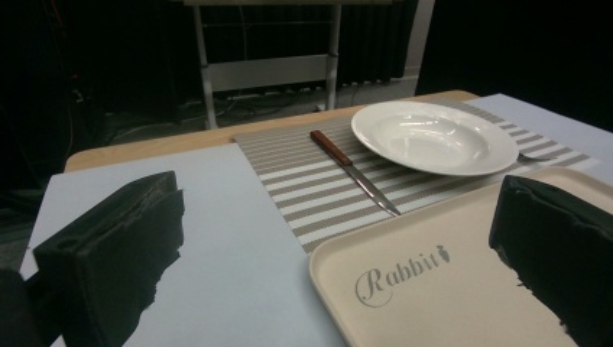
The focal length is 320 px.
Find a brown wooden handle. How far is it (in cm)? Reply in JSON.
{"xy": [323, 140], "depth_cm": 44.2}
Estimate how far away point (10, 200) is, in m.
1.09
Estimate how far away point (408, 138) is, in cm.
46.0
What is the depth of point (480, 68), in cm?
124.2
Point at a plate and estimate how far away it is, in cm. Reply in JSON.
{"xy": [433, 138], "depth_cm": 46.3}
